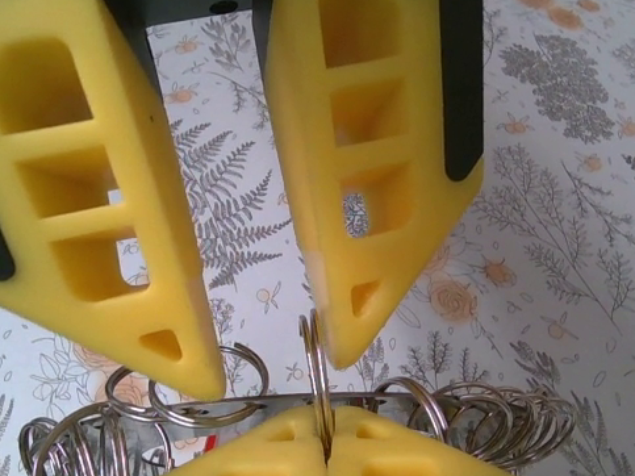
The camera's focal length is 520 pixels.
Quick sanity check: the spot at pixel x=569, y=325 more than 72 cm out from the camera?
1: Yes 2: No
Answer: 2
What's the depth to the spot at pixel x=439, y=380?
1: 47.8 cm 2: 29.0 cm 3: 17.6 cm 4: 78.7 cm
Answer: 2
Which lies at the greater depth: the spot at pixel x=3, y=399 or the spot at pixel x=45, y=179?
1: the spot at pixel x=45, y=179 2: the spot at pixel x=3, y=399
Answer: 2
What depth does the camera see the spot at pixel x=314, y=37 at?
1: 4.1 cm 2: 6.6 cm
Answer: 2
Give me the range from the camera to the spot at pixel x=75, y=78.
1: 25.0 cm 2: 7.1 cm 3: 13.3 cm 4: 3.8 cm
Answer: 2
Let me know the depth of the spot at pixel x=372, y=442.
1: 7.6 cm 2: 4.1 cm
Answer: 1
